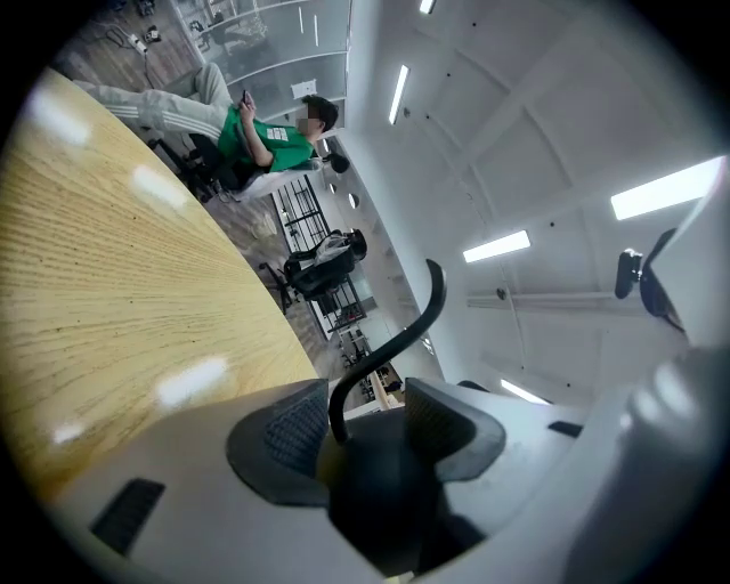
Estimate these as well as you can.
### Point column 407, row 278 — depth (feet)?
approximately 12.5ft

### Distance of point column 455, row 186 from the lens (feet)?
approximately 10.1ft

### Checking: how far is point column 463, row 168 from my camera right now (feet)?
approximately 8.8ft

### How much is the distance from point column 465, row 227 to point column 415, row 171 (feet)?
approximately 6.6ft

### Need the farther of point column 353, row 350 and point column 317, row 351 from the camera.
point column 353, row 350

